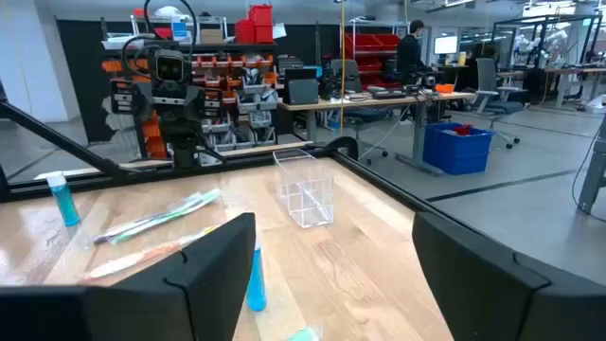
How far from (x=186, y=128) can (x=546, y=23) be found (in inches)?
252.21

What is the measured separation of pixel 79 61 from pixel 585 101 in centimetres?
766.1

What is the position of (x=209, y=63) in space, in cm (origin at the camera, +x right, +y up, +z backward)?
(-66.2, 75.9, -213.6)

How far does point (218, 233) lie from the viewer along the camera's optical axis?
8.5cm

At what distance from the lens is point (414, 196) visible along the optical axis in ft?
1.766

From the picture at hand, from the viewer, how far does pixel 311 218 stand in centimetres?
48.9

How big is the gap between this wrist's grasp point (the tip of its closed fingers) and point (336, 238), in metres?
0.355

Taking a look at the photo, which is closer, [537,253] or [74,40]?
[537,253]

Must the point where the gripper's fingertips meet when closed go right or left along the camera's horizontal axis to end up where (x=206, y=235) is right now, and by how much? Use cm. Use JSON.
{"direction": "left", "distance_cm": 3.7}

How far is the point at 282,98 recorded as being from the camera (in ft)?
8.095

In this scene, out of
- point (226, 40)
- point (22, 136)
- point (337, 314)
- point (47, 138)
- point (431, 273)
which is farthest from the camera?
point (22, 136)

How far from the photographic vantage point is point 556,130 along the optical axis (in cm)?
445.3

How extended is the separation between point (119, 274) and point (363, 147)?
335.3cm

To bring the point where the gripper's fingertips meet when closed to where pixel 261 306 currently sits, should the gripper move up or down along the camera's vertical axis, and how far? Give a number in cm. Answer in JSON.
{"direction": "down", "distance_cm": 12.4}

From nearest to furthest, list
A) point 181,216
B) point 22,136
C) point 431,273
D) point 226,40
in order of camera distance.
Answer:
point 431,273, point 181,216, point 226,40, point 22,136

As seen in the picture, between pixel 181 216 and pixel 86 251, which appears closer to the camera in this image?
pixel 86 251

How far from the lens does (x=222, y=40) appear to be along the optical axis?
216.0 cm

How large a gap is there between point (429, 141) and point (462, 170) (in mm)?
419

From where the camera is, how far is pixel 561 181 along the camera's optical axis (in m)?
2.738

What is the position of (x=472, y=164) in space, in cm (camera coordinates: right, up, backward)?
(163.8, 7.7, -295.6)

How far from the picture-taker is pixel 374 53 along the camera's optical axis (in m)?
4.759

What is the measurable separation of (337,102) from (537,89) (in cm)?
485.1

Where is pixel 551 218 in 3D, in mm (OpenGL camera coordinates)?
(1757, -327, -2152)

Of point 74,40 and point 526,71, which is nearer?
point 74,40

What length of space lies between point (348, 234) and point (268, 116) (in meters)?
1.992

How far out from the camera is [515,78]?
17.196 feet

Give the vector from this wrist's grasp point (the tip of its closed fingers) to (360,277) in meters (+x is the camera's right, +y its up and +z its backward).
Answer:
(0.058, -0.109, -0.262)
